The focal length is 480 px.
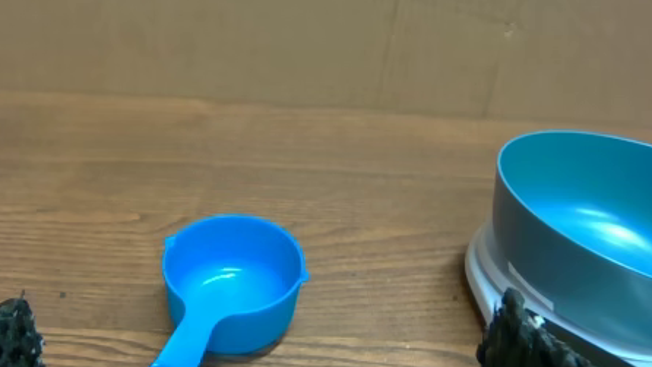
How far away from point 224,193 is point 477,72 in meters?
0.378

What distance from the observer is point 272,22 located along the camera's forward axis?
56.6cm

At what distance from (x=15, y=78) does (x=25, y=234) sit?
12.89 inches

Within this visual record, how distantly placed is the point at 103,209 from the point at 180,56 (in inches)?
10.32

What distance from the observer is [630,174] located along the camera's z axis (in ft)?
1.219

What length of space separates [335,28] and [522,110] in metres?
0.278

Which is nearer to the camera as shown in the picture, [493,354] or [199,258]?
[493,354]

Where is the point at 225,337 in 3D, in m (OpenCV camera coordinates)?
(-0.056, 0.085, 0.264)

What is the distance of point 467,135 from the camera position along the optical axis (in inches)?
23.50

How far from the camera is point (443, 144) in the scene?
0.570 m

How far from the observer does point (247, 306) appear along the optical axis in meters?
0.314

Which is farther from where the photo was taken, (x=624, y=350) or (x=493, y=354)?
(x=624, y=350)

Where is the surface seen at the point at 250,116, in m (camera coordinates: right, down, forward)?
(-0.094, -0.084, 0.579)

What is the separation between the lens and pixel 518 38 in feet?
1.996

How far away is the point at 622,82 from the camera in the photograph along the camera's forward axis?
25.73 inches

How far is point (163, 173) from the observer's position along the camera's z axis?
447 millimetres

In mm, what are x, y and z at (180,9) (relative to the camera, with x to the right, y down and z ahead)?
(-175, -210, 546)

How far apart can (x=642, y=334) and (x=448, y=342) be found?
0.104 metres

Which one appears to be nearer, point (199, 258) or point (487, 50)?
point (199, 258)

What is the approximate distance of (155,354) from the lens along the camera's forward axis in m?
0.281

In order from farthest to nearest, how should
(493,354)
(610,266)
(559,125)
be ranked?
1. (559,125)
2. (610,266)
3. (493,354)

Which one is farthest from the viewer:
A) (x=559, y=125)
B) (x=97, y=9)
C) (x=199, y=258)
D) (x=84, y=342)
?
(x=559, y=125)
